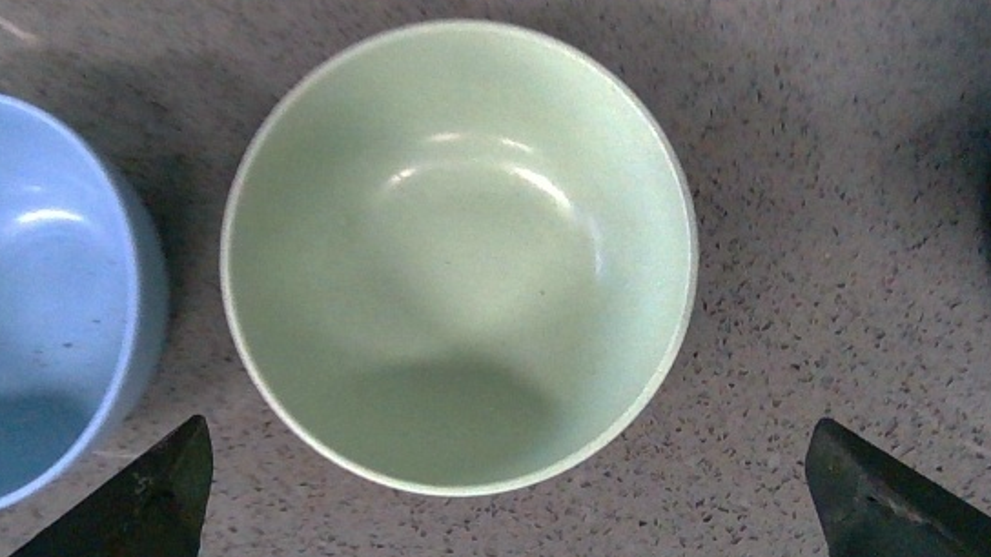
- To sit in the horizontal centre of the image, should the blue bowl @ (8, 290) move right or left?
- Right.
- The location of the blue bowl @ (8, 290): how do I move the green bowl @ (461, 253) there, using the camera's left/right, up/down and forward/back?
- Left 6.7 inches; down 0.5 inches; forward 0.8 inches.
